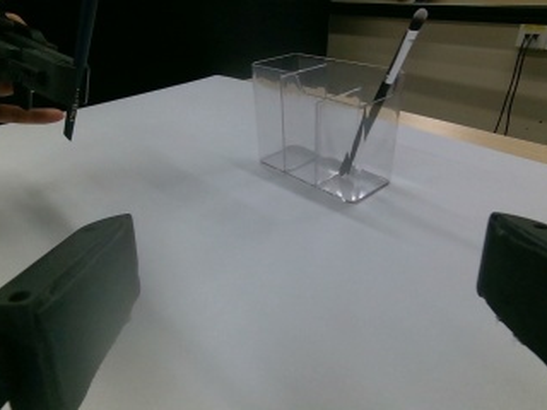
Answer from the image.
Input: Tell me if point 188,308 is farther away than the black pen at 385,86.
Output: no
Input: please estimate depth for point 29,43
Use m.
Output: 0.250
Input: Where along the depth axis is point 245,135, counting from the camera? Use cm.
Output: 45.6
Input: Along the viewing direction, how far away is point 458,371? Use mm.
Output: 179
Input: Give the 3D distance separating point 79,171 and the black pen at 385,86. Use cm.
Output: 31.9
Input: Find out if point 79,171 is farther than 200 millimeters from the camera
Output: yes
